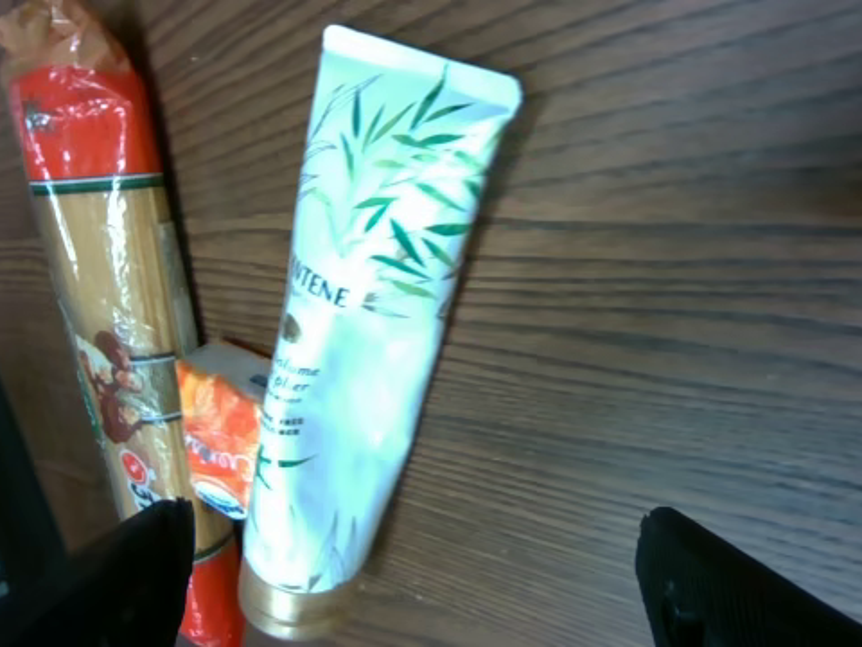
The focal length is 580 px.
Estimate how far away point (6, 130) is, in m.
0.32
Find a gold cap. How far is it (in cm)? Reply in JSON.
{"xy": [297, 617], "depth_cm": 21.5}
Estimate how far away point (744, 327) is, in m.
0.14
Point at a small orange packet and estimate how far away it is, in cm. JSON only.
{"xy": [225, 371], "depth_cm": 23.6}
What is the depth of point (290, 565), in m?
0.20
